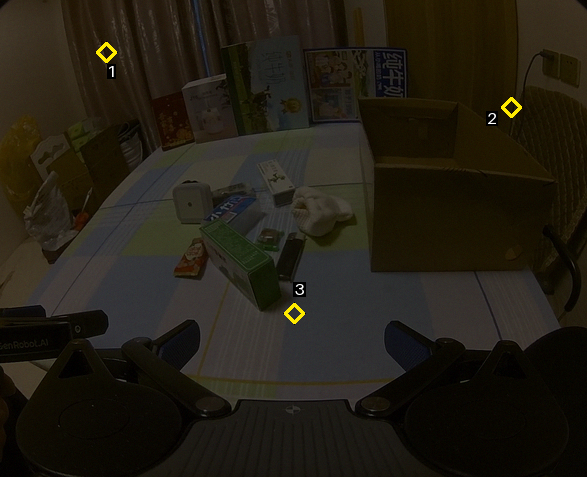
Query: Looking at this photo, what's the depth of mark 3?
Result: About 11.1 inches from the camera.
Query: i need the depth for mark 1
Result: I'd estimate 49.7 inches.
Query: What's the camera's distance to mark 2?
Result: Roughly 28.0 inches.
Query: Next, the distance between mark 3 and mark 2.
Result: I'd say 41.6 inches.
